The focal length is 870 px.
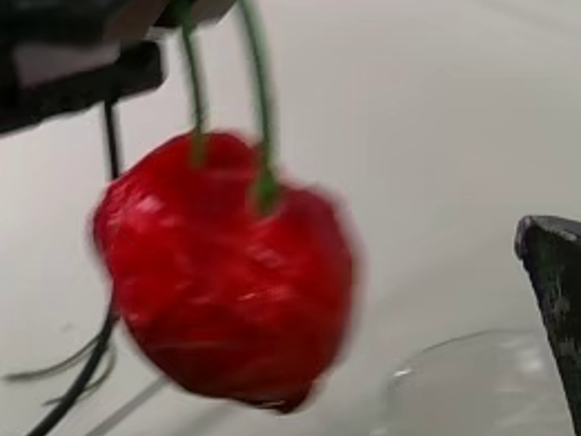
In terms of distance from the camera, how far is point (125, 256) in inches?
4.22

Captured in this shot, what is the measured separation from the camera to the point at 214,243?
0.334 ft

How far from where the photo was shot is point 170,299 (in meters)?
0.10

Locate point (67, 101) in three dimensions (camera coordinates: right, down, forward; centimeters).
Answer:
(-4.0, -2.1, 15.4)

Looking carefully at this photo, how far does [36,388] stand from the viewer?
0.36m

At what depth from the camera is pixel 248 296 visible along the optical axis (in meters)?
0.10

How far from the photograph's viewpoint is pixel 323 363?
0.10 m

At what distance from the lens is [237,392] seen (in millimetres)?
100

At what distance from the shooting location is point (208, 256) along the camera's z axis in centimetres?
10.1

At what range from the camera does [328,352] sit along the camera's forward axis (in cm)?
9.8
